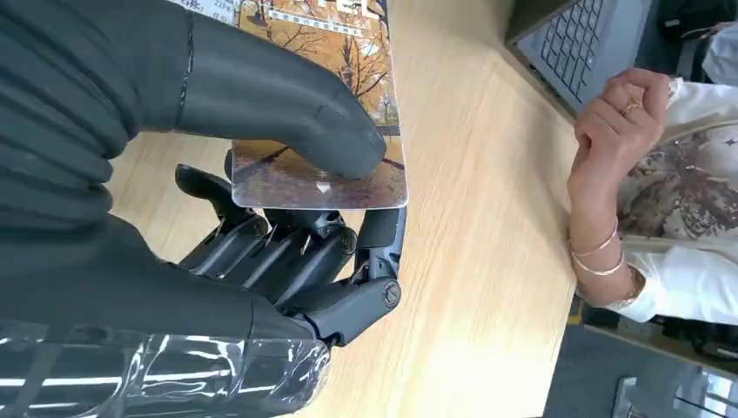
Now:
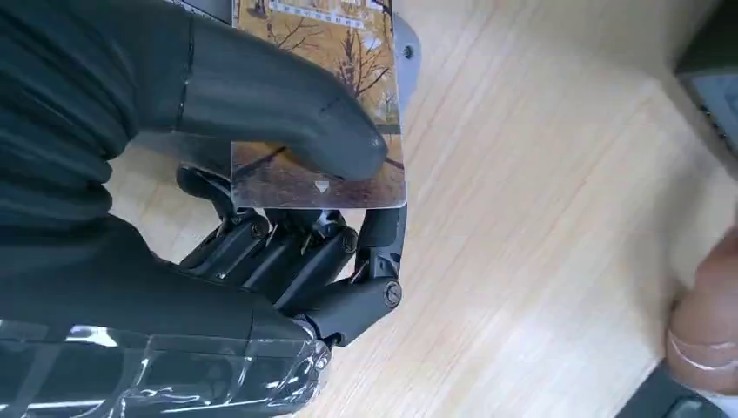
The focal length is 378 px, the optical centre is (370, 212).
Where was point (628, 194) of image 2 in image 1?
[505, 136]
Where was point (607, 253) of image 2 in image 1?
[506, 187]
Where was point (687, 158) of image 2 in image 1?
[534, 107]
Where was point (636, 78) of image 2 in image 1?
[482, 48]
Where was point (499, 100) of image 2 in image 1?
[396, 64]
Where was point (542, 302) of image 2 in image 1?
[471, 233]
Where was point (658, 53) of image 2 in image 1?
[489, 31]
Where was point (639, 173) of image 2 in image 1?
[506, 119]
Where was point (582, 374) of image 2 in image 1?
[522, 304]
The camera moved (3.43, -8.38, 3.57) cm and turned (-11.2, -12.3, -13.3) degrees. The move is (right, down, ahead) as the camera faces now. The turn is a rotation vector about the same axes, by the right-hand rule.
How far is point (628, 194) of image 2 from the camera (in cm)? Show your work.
In image 1: (505, 136)
Lens distortion: small
With the camera's turn undone = (505, 136) rotated by (11.2, 12.3, 13.3) degrees = (643, 92)
Disparity in y = 92 - 194 = -102 px
Pixels from centre = 92 - 212 = -120 px
Depth = (focal length * move down - pixels from centre * move ahead) / disparity = (378 * (-8.38) - (-120) * 3.57) / (-102) = (-3167.64 - (-428.4)) / (-102) = -2739.24 / (-102) = 26.9 cm
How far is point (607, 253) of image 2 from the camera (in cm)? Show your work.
In image 1: (506, 187)
Lens distortion: small
With the camera's turn undone = (506, 187) rotated by (11.2, 12.3, 13.3) degrees = (623, 151)
Disparity in y = 151 - 253 = -102 px
Pixels from centre = 151 - 212 = -61 px
Depth = (focal length * move down - pixels from centre * move ahead) / disparity = (378 * (-8.38) - (-61) * 3.57) / (-102) = (-3167.64 - (-217.77)) / (-102) = -2949.87 / (-102) = 28.9 cm
